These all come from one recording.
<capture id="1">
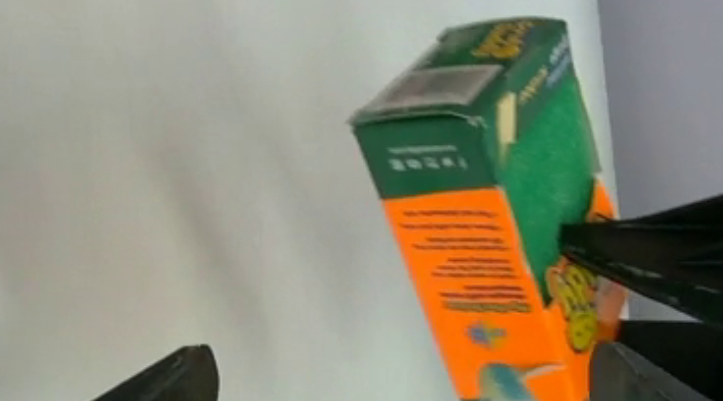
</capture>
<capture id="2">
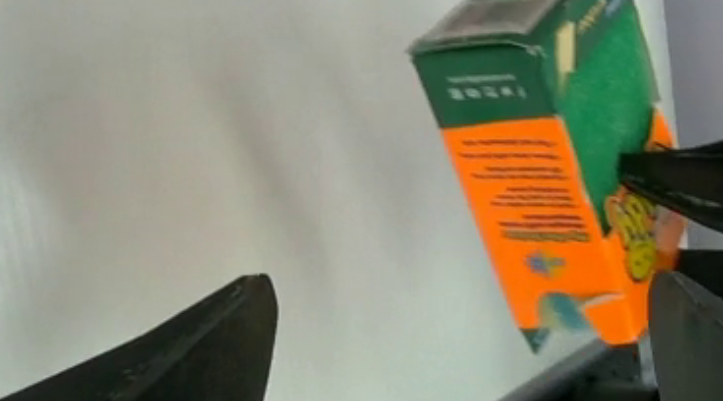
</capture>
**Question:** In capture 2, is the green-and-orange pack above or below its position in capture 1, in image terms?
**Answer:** above

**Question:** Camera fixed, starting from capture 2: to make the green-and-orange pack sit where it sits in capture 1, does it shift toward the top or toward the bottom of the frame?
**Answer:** toward the bottom

